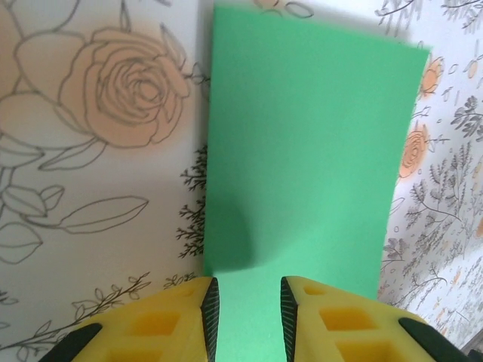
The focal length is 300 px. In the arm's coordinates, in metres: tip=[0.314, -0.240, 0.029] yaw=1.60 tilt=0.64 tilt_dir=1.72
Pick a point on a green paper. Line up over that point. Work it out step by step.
Green paper: pixel (311, 108)
Going straight down, the gripper lands at: (242, 282)
Gap right in the image ~ 0.025 m
Gap up in the image ~ 0.053 m
Image right, in the arm's axes = (cos(yaw), sin(yaw)) = (cos(1.60), sin(1.60)) = (-0.029, 1.000)
Image up, in the arm's axes = (-sin(yaw), cos(yaw)) = (-1.000, -0.029)
Move = gap right * image right + gap up * image up = 0.025 * (-0.029, 1.000) + 0.053 * (-1.000, -0.029) = (-0.054, 0.023) m
New position = tip + move = (0.314, -0.240) + (-0.054, 0.023) = (0.260, -0.217) m
Distance to move = sqrt((-0.054)**2 + 0.023**2) = 0.059 m
Lined up before moving (within 0.02 m)? 0.059 >= 0.02, so no
